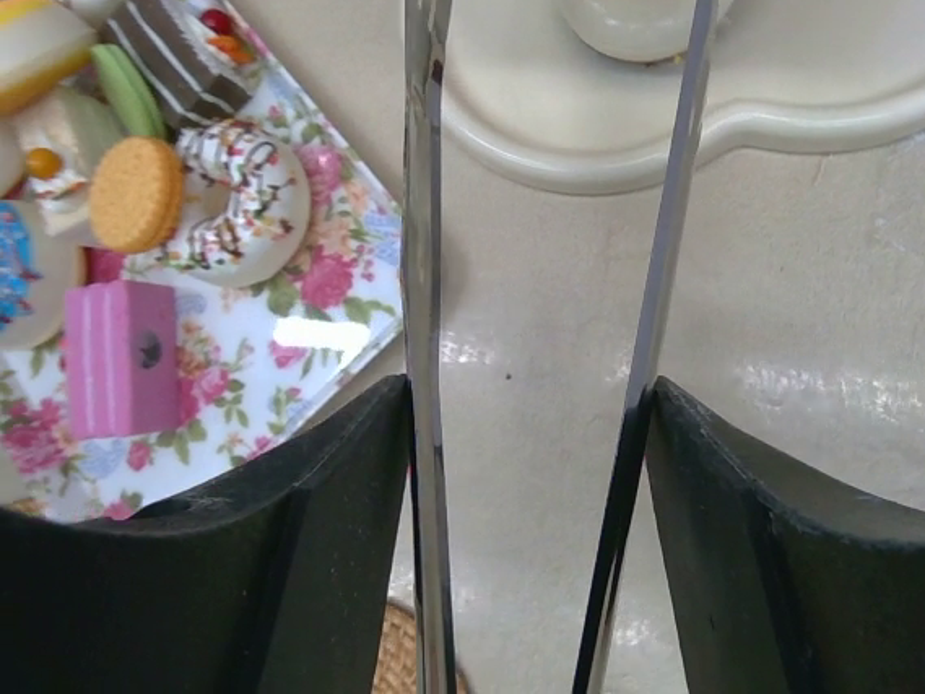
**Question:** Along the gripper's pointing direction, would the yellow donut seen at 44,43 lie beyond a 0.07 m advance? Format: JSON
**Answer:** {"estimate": true}

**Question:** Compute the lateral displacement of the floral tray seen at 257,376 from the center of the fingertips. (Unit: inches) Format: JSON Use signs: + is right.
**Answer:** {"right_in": -5}

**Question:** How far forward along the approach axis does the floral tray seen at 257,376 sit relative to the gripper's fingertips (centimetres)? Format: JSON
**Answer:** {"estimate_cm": 8}

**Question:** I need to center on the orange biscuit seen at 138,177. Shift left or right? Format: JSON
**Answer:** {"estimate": "left"}

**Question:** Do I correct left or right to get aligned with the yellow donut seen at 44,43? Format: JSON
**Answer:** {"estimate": "left"}

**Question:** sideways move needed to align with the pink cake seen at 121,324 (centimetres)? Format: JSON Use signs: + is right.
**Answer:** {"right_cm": -17}

